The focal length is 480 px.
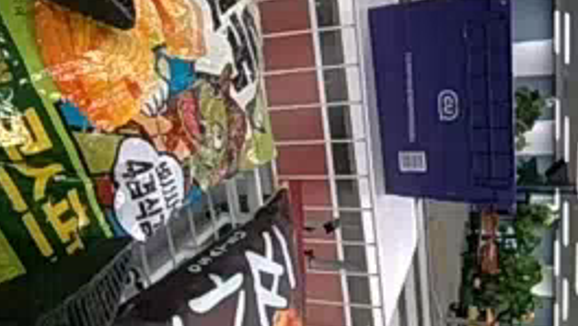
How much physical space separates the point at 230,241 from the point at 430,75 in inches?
37.00

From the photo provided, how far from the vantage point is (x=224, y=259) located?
0.886 ft

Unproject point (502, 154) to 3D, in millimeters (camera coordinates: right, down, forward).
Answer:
(501, -21, 1084)

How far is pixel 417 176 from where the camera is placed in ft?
3.969

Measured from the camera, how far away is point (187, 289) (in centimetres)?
24.4

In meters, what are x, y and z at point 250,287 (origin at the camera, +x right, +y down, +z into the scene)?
(-0.021, 0.070, 0.274)

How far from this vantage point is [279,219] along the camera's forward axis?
1.060ft

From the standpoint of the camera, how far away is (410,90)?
3.752 ft

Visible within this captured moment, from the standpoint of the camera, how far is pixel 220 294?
0.254 metres

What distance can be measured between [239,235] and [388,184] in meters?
1.008

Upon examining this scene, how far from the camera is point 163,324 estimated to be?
22.3cm

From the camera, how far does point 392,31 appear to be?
111.4 centimetres

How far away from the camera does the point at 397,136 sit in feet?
3.942

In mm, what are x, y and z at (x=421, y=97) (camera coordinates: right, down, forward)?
(324, -161, 1136)
